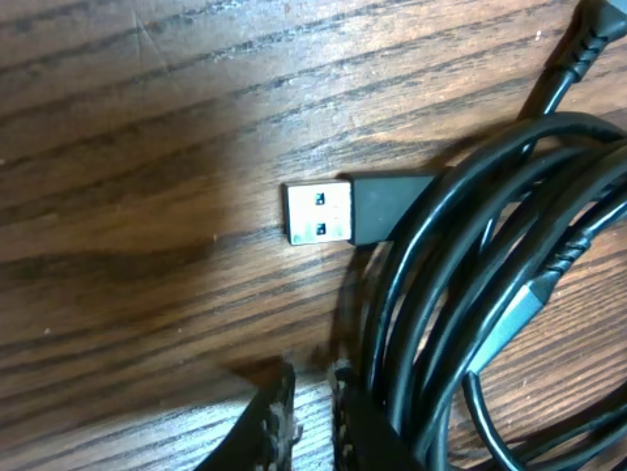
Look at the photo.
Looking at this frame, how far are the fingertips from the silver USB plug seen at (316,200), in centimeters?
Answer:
4.2
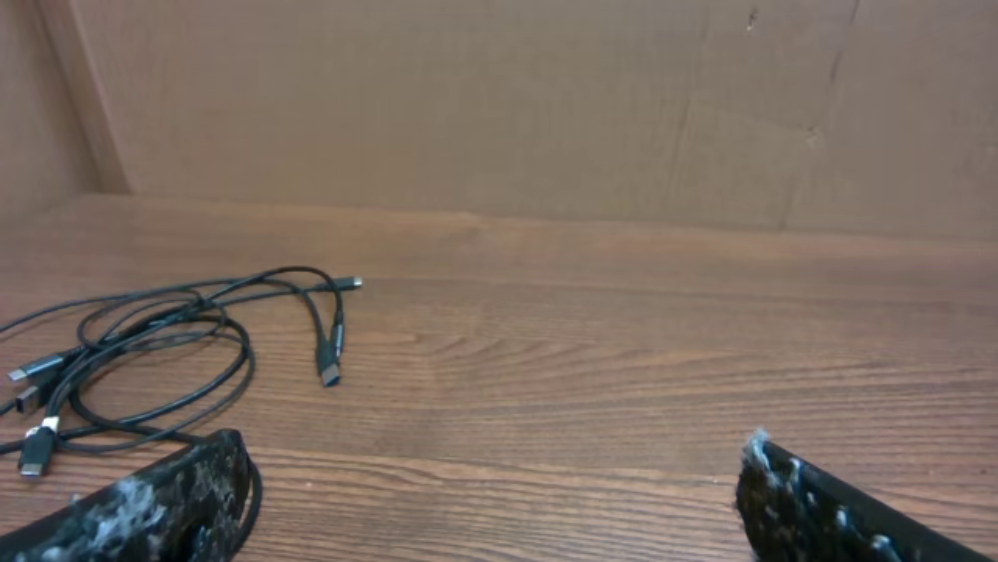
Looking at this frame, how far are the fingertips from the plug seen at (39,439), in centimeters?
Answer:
32.7
